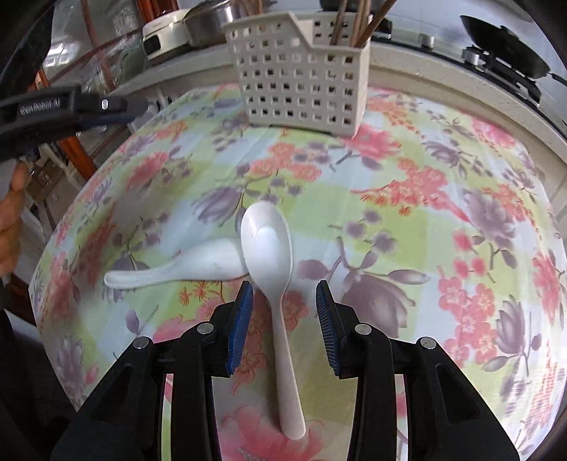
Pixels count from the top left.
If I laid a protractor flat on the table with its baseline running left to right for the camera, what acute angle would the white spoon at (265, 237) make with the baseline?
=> 87°
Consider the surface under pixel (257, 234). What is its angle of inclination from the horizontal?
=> 24°
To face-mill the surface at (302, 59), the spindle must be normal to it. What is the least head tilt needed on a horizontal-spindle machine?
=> 2°
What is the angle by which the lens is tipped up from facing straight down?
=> 35°
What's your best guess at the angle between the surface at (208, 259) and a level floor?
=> 20°
